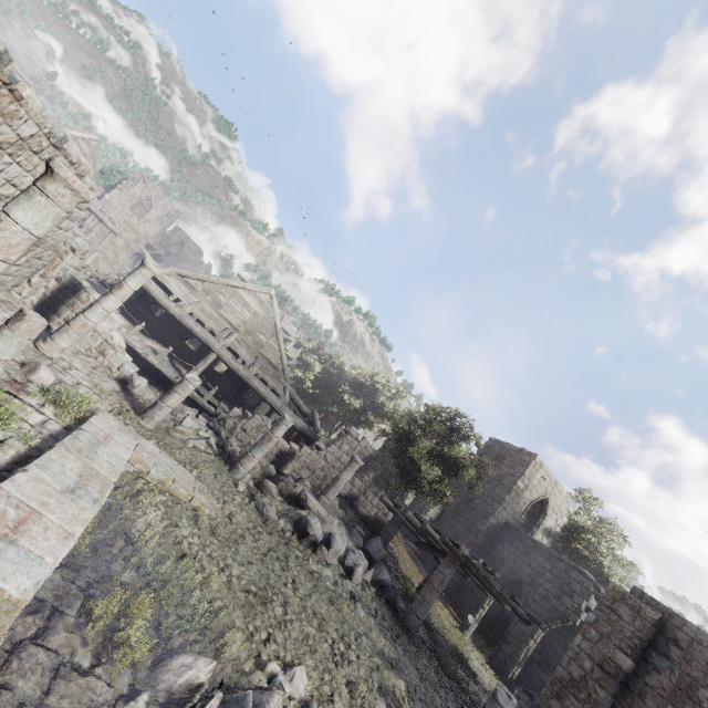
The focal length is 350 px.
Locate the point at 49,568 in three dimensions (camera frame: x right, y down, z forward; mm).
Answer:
(-3726, 2617, 4328)

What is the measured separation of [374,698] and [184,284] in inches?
698

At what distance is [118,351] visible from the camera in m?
13.5

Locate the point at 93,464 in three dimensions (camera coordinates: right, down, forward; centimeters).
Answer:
(-504, 213, 685)

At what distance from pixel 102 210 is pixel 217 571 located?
33.1m

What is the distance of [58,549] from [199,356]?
1460 cm

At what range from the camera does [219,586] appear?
24.5 ft

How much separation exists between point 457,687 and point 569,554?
53.8 feet

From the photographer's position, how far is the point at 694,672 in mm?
8922

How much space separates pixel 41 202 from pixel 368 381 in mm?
27828

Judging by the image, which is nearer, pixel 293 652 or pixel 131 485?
pixel 293 652

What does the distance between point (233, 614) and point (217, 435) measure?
7.98 meters

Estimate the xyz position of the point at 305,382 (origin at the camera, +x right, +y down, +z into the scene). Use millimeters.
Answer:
(-4358, 2555, 32062)

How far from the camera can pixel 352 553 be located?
39.4 ft

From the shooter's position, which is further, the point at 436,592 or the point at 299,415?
the point at 299,415

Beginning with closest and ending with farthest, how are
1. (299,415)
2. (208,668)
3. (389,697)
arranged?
(208,668) < (389,697) < (299,415)

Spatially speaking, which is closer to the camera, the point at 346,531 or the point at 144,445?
the point at 144,445

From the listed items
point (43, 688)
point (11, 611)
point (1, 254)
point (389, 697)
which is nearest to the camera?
point (11, 611)

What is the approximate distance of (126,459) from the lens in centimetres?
816

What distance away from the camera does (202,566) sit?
294 inches

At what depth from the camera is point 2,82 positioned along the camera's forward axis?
595 cm

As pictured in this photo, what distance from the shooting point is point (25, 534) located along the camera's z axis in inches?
174

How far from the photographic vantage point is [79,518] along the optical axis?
5.35 metres
